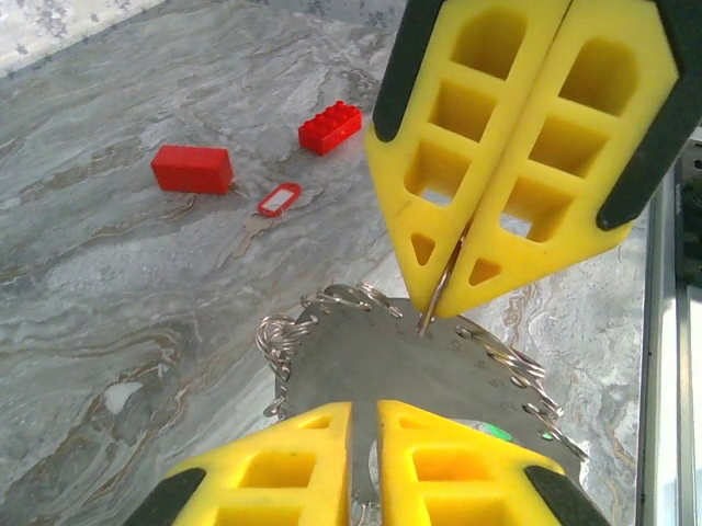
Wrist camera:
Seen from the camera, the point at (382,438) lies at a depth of 7.4 centimetres.
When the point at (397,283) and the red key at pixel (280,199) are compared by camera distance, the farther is the red key at pixel (280,199).
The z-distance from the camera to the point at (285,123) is 45.7 centimetres.
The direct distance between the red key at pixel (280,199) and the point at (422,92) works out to 30.8 centimetres.
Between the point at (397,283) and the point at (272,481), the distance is 25.2 centimetres.
